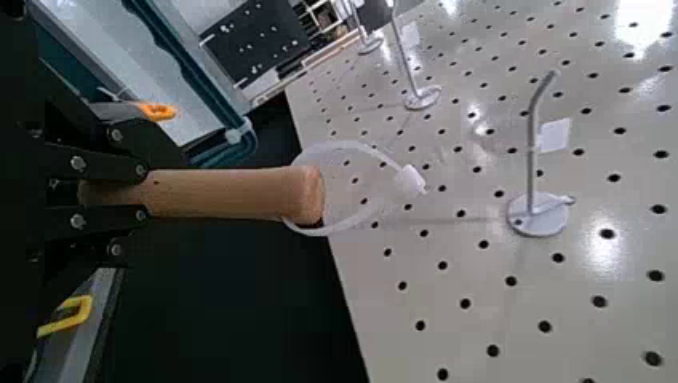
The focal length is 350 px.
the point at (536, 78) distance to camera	29.2 cm
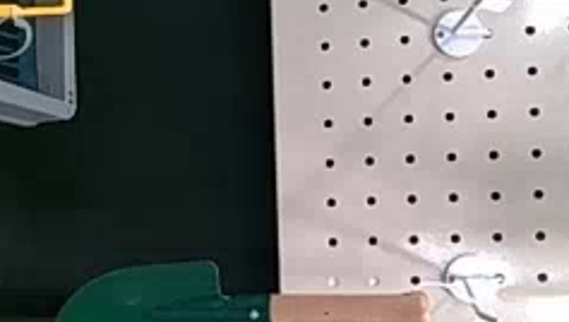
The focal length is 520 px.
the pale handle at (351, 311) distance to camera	28.6 cm
